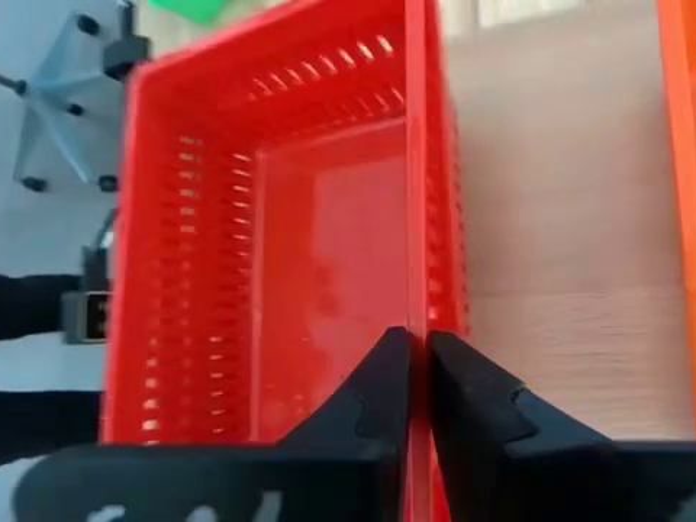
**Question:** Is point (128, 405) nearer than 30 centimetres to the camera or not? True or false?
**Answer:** True

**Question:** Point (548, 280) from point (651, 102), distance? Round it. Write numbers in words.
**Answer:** Seven centimetres

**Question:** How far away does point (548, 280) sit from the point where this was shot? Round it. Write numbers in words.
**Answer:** Seventeen centimetres

